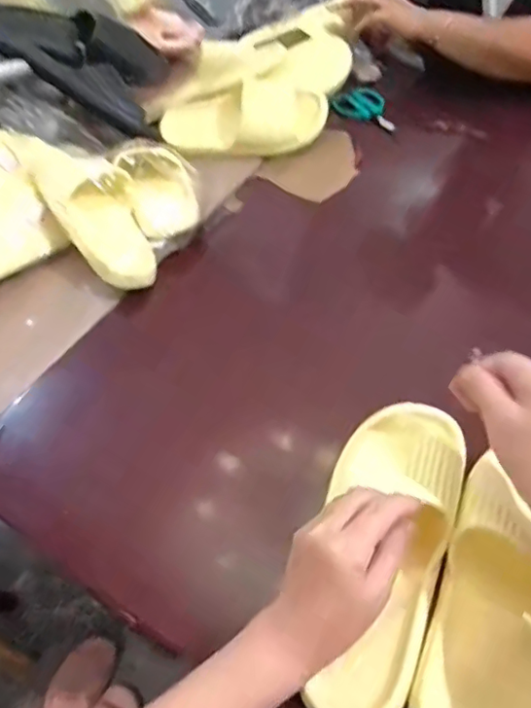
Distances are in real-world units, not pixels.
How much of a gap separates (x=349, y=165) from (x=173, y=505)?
0.853m

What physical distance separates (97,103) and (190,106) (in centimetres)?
14.7

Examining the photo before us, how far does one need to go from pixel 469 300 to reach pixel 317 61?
47.7cm

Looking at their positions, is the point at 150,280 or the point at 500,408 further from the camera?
the point at 150,280

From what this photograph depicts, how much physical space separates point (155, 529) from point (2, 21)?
101.5 cm

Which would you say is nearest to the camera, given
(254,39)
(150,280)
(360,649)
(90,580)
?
(360,649)

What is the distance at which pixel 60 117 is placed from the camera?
87.2 centimetres

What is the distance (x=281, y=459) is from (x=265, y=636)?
108.9 cm

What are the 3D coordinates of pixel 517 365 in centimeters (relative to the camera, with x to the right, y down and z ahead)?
(18.7, 0.8, 41.0)

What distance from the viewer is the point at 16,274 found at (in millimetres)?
728

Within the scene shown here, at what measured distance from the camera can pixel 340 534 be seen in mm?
365

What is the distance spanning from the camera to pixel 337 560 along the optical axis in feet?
1.173

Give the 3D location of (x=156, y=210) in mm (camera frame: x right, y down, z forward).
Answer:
(-148, -194, 746)

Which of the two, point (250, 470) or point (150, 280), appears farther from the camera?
point (250, 470)

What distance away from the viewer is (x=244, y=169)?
34.60 inches

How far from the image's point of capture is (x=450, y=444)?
49.4 cm

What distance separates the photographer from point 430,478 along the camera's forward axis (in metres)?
0.457

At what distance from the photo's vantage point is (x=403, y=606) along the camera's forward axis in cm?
41.9

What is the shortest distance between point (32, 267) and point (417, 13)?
0.754m

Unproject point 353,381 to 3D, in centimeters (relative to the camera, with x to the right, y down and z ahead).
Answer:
(20.7, 6.5, 130.1)

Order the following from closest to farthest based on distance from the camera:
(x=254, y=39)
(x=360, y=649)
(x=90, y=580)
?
(x=360, y=649) → (x=254, y=39) → (x=90, y=580)

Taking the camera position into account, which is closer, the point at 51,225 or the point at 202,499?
the point at 51,225

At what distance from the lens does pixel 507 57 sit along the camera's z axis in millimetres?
909
